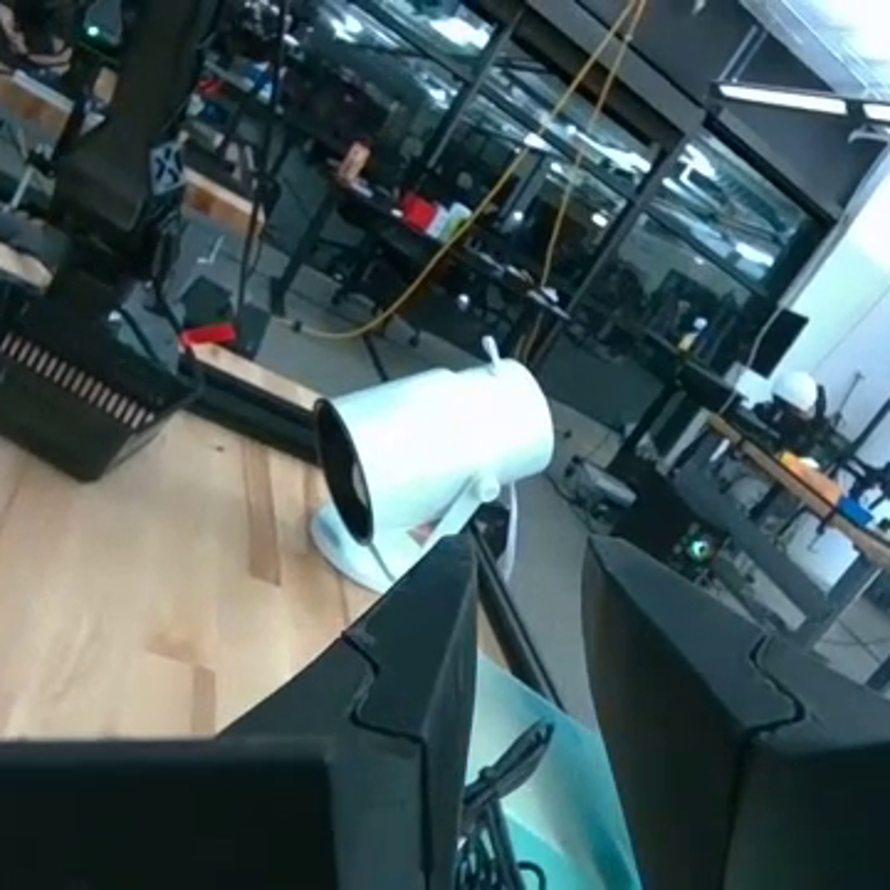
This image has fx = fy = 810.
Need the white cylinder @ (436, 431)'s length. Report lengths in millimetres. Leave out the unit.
172
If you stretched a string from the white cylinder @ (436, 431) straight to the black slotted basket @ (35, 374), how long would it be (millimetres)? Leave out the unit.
247
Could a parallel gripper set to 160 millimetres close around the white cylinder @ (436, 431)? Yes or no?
Yes
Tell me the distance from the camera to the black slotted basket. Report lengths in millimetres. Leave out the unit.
470
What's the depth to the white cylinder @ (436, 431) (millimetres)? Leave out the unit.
548
